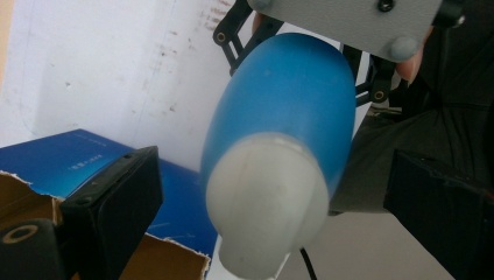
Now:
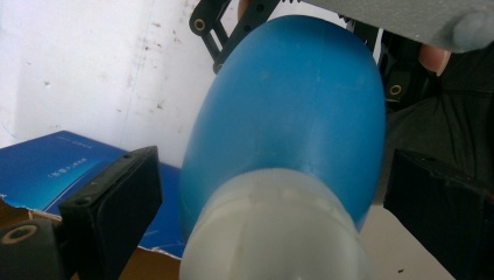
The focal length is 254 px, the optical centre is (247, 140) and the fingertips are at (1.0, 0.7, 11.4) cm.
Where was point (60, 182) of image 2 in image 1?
[79, 175]
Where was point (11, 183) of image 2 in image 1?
[34, 174]
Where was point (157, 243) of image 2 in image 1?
[169, 234]
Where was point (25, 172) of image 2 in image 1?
[47, 163]
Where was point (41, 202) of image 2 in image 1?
[63, 191]
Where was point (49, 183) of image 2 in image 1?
[69, 175]
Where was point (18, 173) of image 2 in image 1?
[41, 164]
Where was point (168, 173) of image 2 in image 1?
[177, 174]
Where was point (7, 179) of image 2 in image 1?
[30, 169]
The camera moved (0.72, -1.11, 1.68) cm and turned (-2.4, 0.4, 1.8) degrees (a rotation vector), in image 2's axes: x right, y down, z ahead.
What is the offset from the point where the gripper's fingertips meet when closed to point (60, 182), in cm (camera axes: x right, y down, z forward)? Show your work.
Same point in image 1: (79, 175)
Lens distortion: small
With the camera's turn undone = (79, 175) rotated by (2.4, -0.4, -1.8) degrees = (78, 170)
Parallax in x = 78 - 60 = 18 px
Pixels from centre = 78 - 247 = -169 px
Depth = (focal length * move right - pixels from centre * move ahead) / parallax = (254 * 0.72 - (-169) * 1.68) / 18 = (182.88 - (-283.92)) / 18 = 466.8 / 18 = 25.9 cm
Right of the camera: about -19.3 cm
Down from the camera: about 4.4 cm
Offset = (right, down, depth) - fingertips = (-19.3, 4.4, 25.9) - (1.0, 0.7, 11.4) = (-20.3, 3.7, 14.5) cm
Would the fingertips close on that exact spot? no
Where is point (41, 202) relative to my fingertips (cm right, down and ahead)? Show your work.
Same point in image 1: (63, 191)
Lens distortion: small
With the camera's turn undone = (63, 191) rotated by (2.4, -0.4, -1.8) degrees = (63, 186)
Parallax in x = 63 - 41 = 22 px
Pixels from centre = 63 - 247 = -184 px
Depth = (focal length * move right - pixels from centre * move ahead) / parallax = (254 * 0.72 - (-184) * 1.68) / 22 = (182.88 - (-309.12)) / 22 = 492 / 22 = 22.4 cm
Right of the camera: about -18.4 cm
Down from the camera: about 5.5 cm
Offset = (right, down, depth) - fingertips = (-18.4, 5.5, 22.4) - (1.0, 0.7, 11.4) = (-19.4, 4.8, 11.0) cm
Would the fingertips close on that exact spot? no
